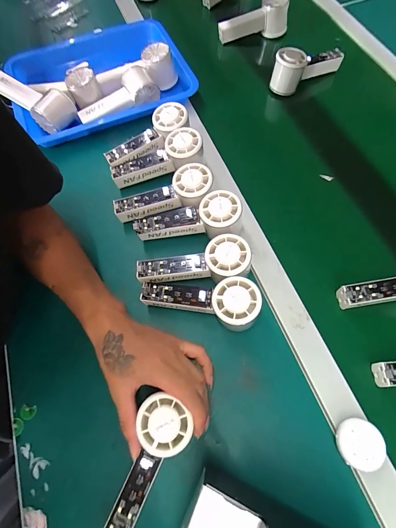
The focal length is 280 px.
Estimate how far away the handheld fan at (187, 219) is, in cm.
40.2
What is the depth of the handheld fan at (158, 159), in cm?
44.1
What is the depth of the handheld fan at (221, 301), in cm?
36.2
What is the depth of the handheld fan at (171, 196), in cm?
41.2
